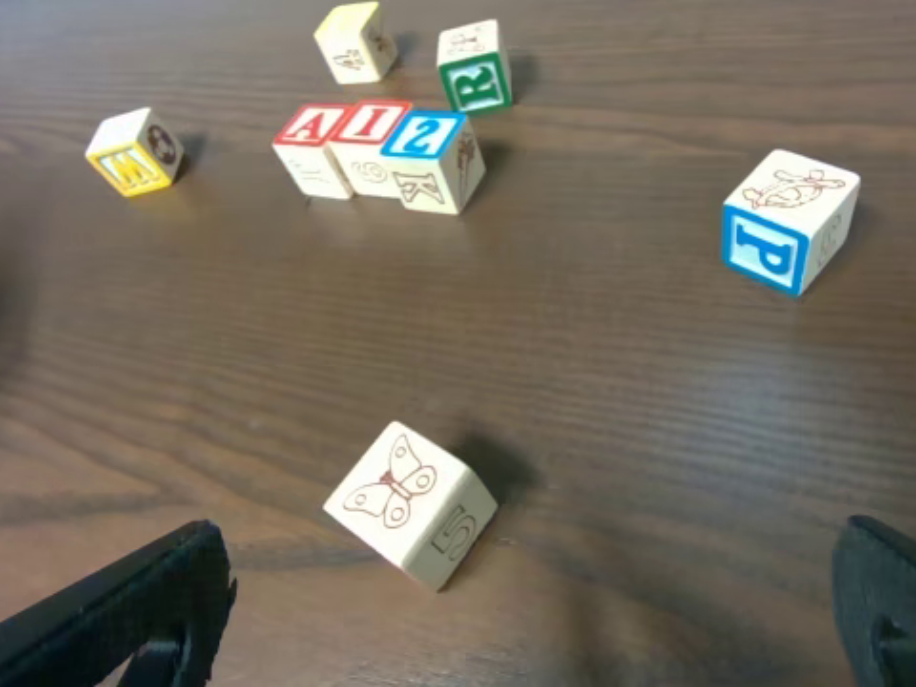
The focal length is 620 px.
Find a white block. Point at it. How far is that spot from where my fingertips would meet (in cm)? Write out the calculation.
Where the fingertips would meet: pixel (519, 567), depth ~ 9.5 cm
White block: pixel (359, 48), depth ~ 33.0 cm
Forward = object depth - fingertip depth = 33.0 - 9.5 = 23.5 cm
Right of the fingertips ~ -8.6 cm
Down from the fingertips ~ -19.1 cm
Straight-line distance = sqrt(forward**2 + right**2 + down**2) = sqrt(23.5**2 + (-8.6)**2 + (-19.1)**2) = 31.5 cm
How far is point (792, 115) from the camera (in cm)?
25.4
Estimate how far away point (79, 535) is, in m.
0.212
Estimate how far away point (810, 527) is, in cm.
16.0
